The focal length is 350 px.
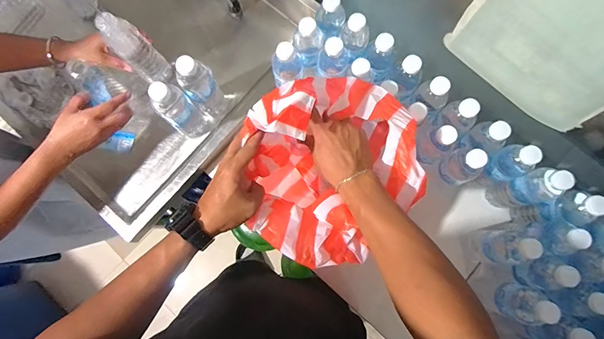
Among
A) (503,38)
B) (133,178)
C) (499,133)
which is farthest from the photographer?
(133,178)

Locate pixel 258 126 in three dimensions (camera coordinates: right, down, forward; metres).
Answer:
(-0.058, -0.058, 0.461)

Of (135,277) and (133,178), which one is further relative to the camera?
(133,178)

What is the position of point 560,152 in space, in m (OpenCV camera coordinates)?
(0.574, -0.038, 0.770)

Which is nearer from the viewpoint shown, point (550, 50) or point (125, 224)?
point (550, 50)

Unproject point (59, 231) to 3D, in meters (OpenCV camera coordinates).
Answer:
(-0.630, 0.163, 0.901)

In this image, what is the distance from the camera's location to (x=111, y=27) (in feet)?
1.944

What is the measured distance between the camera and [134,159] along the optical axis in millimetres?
774

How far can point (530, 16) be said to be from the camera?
1.405 ft

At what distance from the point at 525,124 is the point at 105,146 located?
2.707 feet

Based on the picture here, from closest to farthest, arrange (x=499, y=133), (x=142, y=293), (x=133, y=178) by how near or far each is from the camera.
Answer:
(x=142, y=293)
(x=499, y=133)
(x=133, y=178)

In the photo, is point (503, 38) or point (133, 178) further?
point (133, 178)

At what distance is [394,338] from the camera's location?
24.84 inches

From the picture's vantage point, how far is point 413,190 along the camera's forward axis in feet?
1.682

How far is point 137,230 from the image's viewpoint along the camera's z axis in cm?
71.2

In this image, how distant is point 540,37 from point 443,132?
18.6cm

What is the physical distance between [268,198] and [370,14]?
15.29 inches

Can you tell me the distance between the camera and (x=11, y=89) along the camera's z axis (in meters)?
0.766

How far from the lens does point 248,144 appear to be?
1.580 feet

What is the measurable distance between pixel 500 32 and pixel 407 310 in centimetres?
39.2

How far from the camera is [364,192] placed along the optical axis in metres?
0.472

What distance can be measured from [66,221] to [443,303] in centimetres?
92.9

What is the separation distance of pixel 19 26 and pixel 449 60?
95.2cm
